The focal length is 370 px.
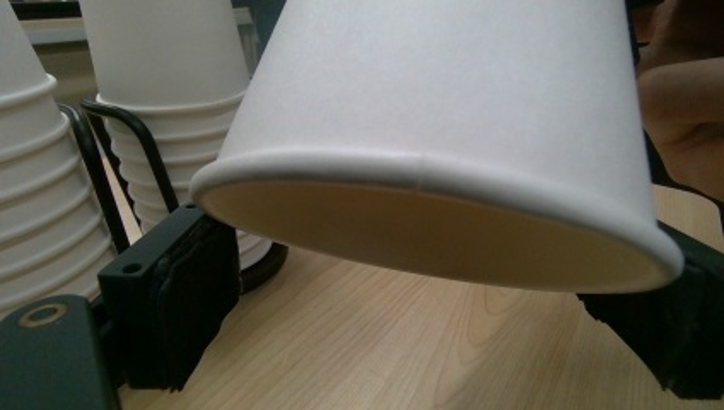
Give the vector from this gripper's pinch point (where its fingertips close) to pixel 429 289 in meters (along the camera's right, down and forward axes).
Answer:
(0.036, 0.052, 0.139)

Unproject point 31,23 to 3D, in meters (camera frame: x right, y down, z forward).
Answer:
(-0.984, -0.542, 1.102)

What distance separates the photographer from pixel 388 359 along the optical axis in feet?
0.673

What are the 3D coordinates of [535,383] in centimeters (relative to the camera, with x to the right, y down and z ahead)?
(9.2, 9.4, 19.2)

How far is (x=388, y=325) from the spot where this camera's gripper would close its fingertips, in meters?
0.132

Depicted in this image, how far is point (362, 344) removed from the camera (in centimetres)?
21.4

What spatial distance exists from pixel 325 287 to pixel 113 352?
19.1cm

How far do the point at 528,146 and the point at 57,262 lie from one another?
0.194m

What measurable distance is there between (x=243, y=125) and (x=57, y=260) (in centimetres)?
15.3

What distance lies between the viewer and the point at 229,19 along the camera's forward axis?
0.661ft

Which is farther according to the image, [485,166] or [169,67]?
[169,67]

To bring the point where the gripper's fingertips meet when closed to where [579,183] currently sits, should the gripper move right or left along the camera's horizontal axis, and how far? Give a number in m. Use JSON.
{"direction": "right", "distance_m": 0.018}

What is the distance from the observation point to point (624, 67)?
2.47 inches

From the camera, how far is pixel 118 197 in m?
0.356

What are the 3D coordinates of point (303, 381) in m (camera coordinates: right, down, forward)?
(-0.030, 0.094, 0.194)

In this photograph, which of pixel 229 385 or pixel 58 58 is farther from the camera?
pixel 58 58

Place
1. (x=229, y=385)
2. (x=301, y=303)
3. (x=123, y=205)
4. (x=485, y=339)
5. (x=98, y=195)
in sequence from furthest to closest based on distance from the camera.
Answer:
(x=123, y=205)
(x=301, y=303)
(x=485, y=339)
(x=229, y=385)
(x=98, y=195)

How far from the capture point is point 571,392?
18.7cm

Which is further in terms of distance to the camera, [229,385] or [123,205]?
[123,205]

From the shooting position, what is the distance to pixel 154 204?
0.213m

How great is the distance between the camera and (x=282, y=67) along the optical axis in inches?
2.50

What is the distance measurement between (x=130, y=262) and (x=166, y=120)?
0.469 feet

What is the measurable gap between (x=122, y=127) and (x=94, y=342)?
0.565ft

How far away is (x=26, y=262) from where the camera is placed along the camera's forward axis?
15.0 centimetres

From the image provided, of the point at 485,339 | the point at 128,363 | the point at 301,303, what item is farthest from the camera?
the point at 301,303

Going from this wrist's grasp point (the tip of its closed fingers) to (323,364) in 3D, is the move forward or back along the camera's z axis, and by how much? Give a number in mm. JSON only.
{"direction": "forward", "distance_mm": 90}

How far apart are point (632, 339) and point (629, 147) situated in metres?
0.048
